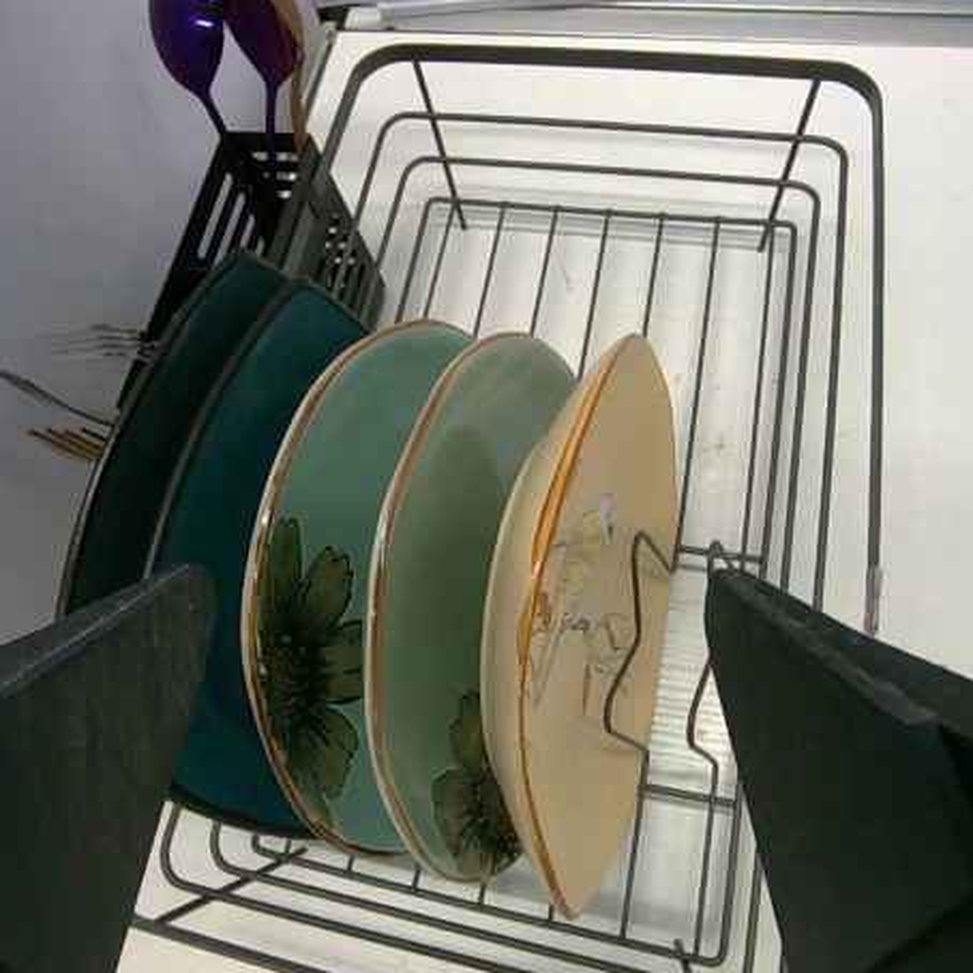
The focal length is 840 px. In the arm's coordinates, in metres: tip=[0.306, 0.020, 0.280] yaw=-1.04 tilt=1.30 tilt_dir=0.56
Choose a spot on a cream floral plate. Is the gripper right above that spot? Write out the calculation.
Cream floral plate: at (594, 562)
Where the gripper would land: (504, 669)
Error right in the image: about 0.025 m
Error up in the image: about 0.044 m
Image right, in the arm's axes = (cos(yaw), sin(yaw)) = (cos(-1.04), sin(-1.04)) = (0.506, -0.862)
Image up, in the arm's axes = (-sin(yaw), cos(yaw)) = (0.862, 0.506)
Move = error right * image right + error up * image up = 0.025 * (0.506, -0.862) + 0.044 * (0.862, 0.506) = (0.051, 0.001) m
Goal = tip + move = (0.306, 0.020) + (0.051, 0.001) = (0.357, 0.021) m
Length of the move = sqrt(0.051^2 + 0.001^2) = 0.051 m
Lined up (within 0.02 m)? 0.051 >= 0.02, so no
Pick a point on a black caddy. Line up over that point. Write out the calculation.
Black caddy: at (251, 198)
Where the gripper would land: (504, 669)
Error right in the image: about -0.133 m
Error up in the image: about 0.252 m
Image right, in the arm's axes = (cos(yaw), sin(yaw)) = (cos(-1.04), sin(-1.04)) = (0.506, -0.862)
Image up, in the arm's axes = (-sin(yaw), cos(yaw)) = (0.862, 0.506)
Move = error right * image right + error up * image up = -0.133 * (0.506, -0.862) + 0.252 * (0.862, 0.506) = (0.150, 0.242) m
Goal = tip + move = (0.306, 0.020) + (0.150, 0.242) = (0.456, 0.262) m
Length of the move = sqrt(0.150^2 + 0.242^2) = 0.285 m
Lined up before moving (within 0.02 m)? 0.285 >= 0.02, so no
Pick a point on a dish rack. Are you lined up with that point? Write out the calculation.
Dish rack: at (669, 262)
Where the gripper would land: (504, 669)
Error right in the image: about 0.076 m
Error up in the image: about 0.266 m
Image right, in the arm's axes = (cos(yaw), sin(yaw)) = (cos(-1.04), sin(-1.04)) = (0.506, -0.862)
Image up, in the arm's axes = (-sin(yaw), cos(yaw)) = (0.862, 0.506)
Move = error right * image right + error up * image up = 0.076 * (0.506, -0.862) + 0.266 * (0.862, 0.506) = (0.268, 0.069) m
Goal = tip + move = (0.306, 0.020) + (0.268, 0.069) = (0.574, 0.089) m
Length of the move = sqrt(0.268^2 + 0.069^2) = 0.277 m
Lined up (within 0.02 m)? 0.277 >= 0.02, so no
